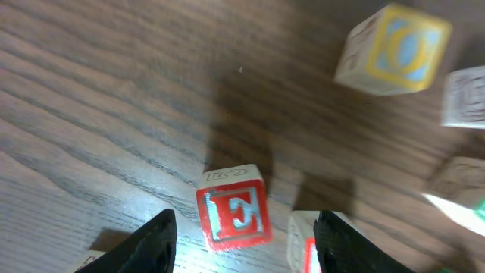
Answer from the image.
(1) From the camera's view, is the claim 'the block near (231, 192) is not right of the cube near (464, 109)' mistaken? Format: JSON
Solution: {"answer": "no"}
(2) Would a small pan to the left move the cube near (464, 109) closer to the edge of the picture? Format: JSON
Solution: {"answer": "yes"}
(3) Would the block near (231, 192) have a bigger row number than the cube near (464, 109) in an image array where row 0 is the top? Format: JSON
Solution: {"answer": "yes"}
